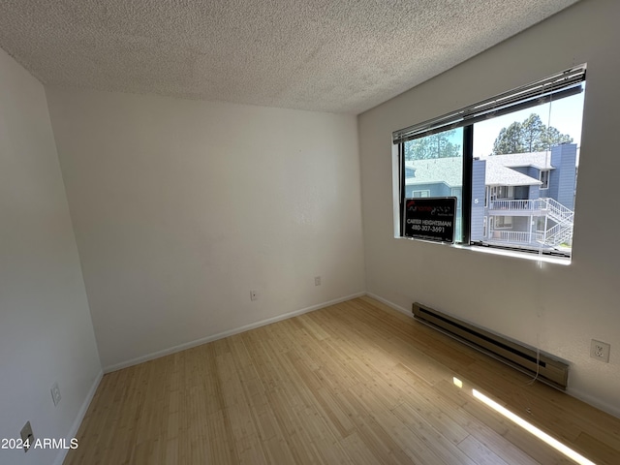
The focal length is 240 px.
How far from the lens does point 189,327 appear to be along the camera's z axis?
2.46 m

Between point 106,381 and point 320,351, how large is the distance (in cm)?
184

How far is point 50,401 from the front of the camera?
4.61 feet

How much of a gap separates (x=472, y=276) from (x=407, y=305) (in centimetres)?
89

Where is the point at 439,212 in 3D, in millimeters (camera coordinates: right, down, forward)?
(1283, -197, 2418)

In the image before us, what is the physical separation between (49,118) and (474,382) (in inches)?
148

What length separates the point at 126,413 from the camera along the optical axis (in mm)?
1721

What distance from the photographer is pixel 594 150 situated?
1.40 m

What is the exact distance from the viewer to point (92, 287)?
6.78 ft

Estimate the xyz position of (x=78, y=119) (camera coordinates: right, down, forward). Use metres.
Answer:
(-1.84, -0.90, 1.95)

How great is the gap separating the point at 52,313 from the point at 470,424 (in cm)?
266

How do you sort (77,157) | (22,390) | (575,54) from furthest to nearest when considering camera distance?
(77,157), (575,54), (22,390)

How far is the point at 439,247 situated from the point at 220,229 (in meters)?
2.21

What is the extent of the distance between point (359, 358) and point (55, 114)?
124 inches

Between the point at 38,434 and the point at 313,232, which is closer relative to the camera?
the point at 38,434

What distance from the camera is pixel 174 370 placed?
2.14m

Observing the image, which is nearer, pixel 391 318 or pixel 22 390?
pixel 22 390

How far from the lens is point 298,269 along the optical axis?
2990mm

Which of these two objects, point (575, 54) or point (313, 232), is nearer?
point (575, 54)

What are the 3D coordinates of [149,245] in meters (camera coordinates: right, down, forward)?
(-1.48, 0.12, 2.25)

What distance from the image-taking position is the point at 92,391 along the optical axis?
1.91 meters

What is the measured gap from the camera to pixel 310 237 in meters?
3.02

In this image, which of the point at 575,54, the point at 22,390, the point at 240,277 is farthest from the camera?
the point at 240,277
